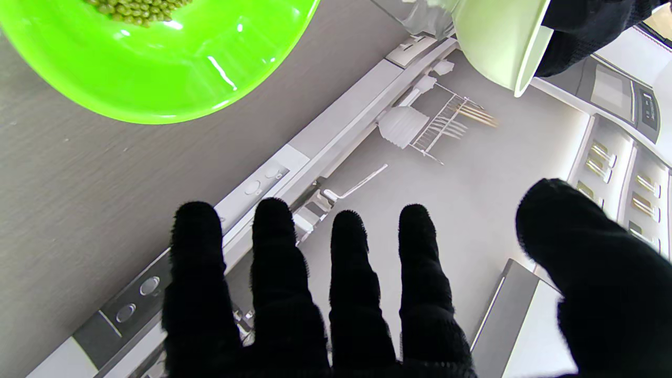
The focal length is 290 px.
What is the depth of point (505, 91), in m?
0.669
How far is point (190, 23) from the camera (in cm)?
19.4
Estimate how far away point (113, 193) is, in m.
0.269
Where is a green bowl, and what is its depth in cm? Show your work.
Pixel: (155, 75)
Endpoints: (27, 61), (281, 61)
Apparent size = 281 - 27 = 254 px
True size ≈ 14.8 cm
Depth = focal length × true size / apparent size = 290 × 14.8 / 254 = 16.9 cm
